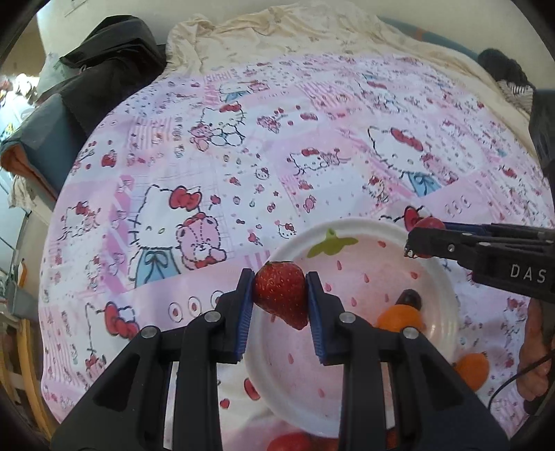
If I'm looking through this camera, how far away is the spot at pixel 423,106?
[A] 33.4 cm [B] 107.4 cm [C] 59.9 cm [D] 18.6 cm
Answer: A
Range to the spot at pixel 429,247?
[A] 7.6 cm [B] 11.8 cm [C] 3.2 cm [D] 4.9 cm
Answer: B
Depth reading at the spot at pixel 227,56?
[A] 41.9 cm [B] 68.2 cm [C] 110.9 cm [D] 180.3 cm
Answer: B
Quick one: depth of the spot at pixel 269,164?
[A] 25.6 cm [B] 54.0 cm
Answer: A
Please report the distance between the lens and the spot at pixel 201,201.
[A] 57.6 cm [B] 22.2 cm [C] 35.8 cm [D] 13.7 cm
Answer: B
